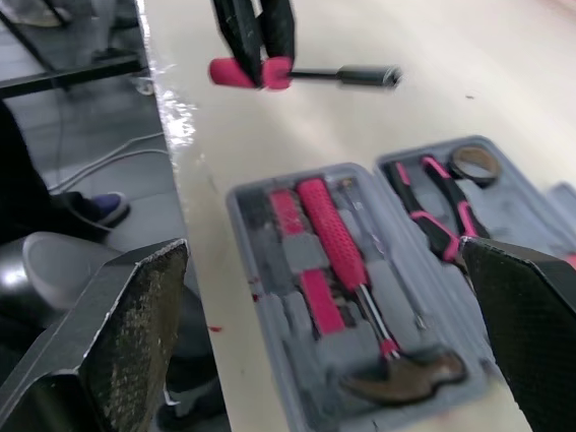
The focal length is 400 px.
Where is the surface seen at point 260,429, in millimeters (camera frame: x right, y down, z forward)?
(-16, 122, 222)

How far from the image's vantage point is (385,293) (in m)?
0.265

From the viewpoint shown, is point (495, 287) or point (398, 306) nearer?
point (495, 287)

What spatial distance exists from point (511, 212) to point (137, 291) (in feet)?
1.051

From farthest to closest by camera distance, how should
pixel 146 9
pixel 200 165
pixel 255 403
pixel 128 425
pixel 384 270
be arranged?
1. pixel 146 9
2. pixel 200 165
3. pixel 384 270
4. pixel 255 403
5. pixel 128 425

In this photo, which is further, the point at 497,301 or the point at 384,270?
the point at 384,270

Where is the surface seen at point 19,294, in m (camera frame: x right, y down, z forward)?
(-0.233, 0.068, 0.340)

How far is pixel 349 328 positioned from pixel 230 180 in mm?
168

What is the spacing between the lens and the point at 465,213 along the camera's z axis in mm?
303

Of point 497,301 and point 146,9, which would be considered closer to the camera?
point 497,301

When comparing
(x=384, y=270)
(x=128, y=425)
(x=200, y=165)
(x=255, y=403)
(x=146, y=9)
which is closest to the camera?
(x=128, y=425)

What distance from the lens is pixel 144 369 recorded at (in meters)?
0.072

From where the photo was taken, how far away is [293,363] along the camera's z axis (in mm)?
237

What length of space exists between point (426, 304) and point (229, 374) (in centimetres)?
13.5

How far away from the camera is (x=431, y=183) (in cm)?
32.8

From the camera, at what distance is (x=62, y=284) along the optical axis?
0.361 meters

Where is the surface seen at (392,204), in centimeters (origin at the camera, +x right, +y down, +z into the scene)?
(8.1, -0.8, 30.7)

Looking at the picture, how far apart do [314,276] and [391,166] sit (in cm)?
12.5

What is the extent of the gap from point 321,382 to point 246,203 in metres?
0.150

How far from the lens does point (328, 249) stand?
0.928ft

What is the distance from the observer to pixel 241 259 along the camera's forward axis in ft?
0.918

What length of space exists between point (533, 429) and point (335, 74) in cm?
20.1

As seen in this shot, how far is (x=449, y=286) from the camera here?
0.878 ft
